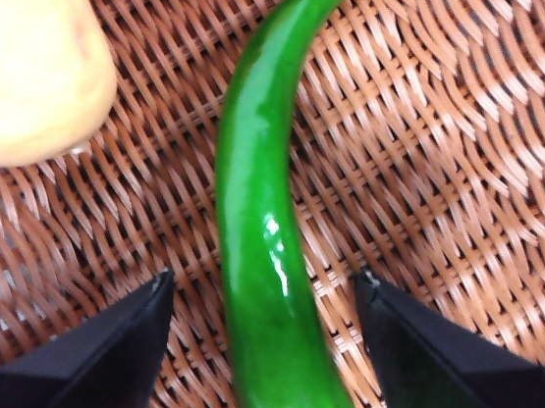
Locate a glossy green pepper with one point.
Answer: (262, 222)
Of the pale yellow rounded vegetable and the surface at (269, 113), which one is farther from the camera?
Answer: the surface at (269, 113)
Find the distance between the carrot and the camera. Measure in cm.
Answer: The camera can't see the carrot from here.
